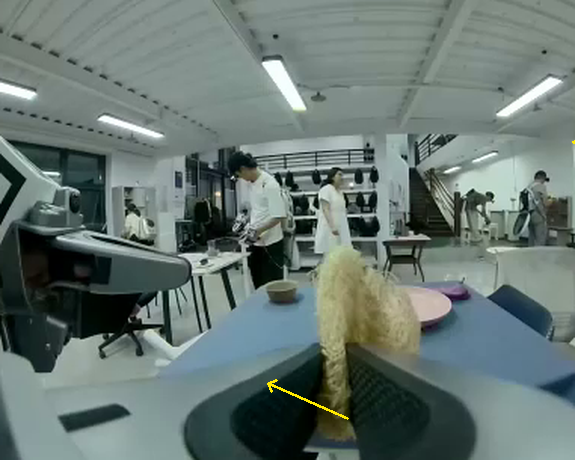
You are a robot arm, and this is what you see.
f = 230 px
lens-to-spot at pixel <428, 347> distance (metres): 0.37
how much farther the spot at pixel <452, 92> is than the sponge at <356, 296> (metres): 2.35
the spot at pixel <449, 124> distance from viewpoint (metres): 3.31
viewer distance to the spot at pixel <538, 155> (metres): 2.63
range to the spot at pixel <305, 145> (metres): 4.62
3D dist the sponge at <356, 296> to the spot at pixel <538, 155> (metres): 5.55
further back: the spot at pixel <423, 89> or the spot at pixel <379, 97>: spot at pixel <379, 97>
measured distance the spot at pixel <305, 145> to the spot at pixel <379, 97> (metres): 1.91
